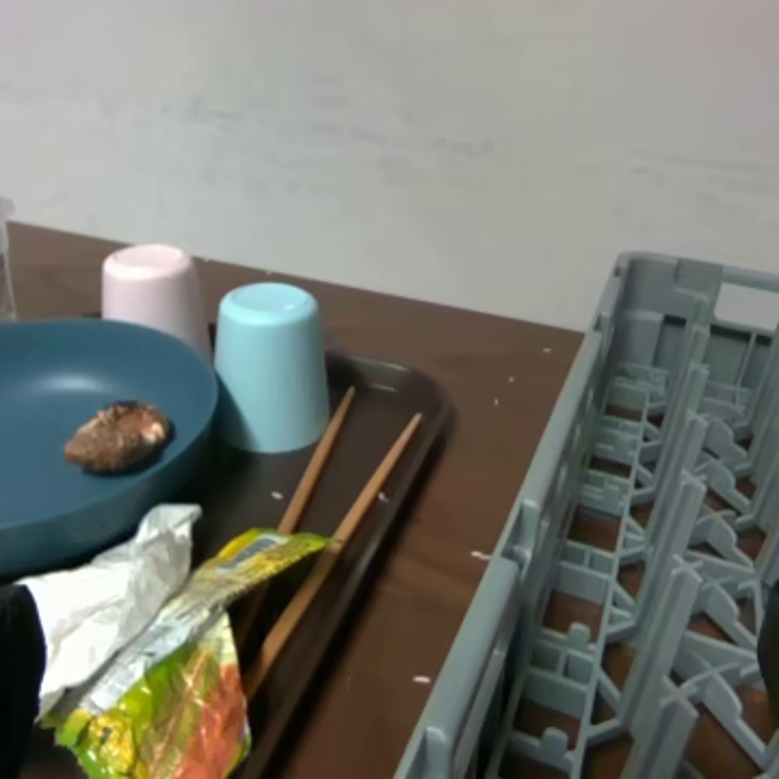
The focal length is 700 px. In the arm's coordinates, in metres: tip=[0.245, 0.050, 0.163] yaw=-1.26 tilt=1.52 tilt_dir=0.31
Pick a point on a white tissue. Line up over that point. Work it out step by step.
White tissue: at (100, 598)
Spot straight below the gripper: below the picture
Error right in the picture: about -0.112 m
Error up in the picture: about 0.129 m
Picture right, in the arm's axes = (cos(yaw), sin(yaw)) = (cos(-1.26), sin(-1.26)) = (0.306, -0.952)
Picture up, in the arm's axes = (-sin(yaw), cos(yaw)) = (0.952, 0.306)
Move = error right * picture right + error up * picture up = -0.112 * (0.306, -0.952) + 0.129 * (0.952, 0.306) = (0.089, 0.146) m
Goal = tip + move = (0.245, 0.050) + (0.089, 0.146) = (0.334, 0.196) m
Length of the move = sqrt(0.089^2 + 0.146^2) = 0.171 m
Lined up before the move (within 0.02 m)? 0.171 >= 0.02, so no
